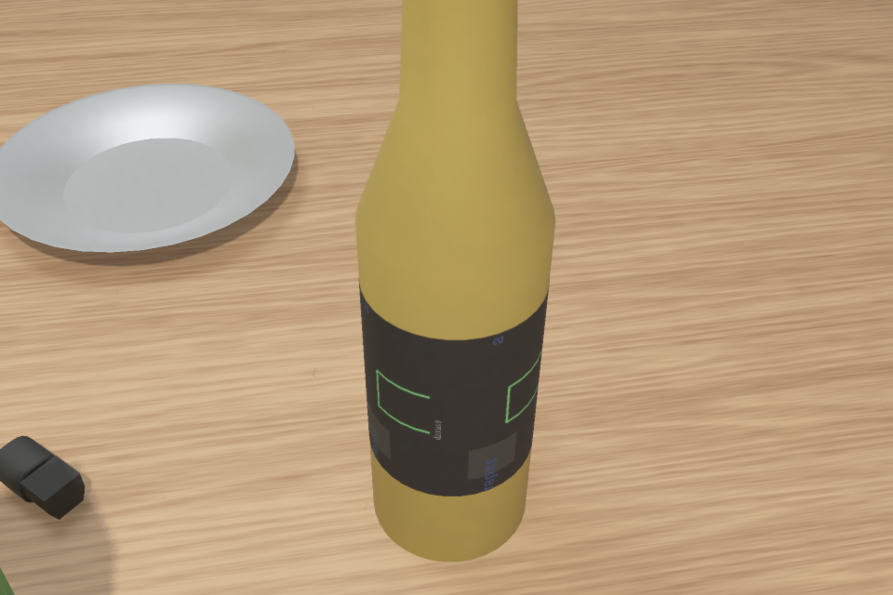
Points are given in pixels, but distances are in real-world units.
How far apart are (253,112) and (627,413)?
287mm

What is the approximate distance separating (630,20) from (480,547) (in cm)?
46.3

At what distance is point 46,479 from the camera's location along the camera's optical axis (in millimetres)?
365

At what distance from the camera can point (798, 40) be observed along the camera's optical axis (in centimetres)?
67.6

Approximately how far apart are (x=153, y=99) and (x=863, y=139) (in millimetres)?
426

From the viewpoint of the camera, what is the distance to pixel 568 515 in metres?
0.375

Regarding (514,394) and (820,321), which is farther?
(820,321)

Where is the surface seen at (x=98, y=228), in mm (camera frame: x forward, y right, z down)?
(501, -181, -36)

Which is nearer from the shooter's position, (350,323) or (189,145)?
(350,323)

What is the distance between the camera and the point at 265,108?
0.562 metres

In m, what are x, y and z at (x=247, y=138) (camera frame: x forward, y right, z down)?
(0.553, -0.114, -0.091)

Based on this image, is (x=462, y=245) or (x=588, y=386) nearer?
(x=462, y=245)

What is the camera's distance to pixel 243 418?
1.346ft

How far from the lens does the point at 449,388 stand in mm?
296

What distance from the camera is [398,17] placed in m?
0.696

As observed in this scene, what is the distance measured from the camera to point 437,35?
0.236 metres

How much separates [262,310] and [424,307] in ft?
0.664
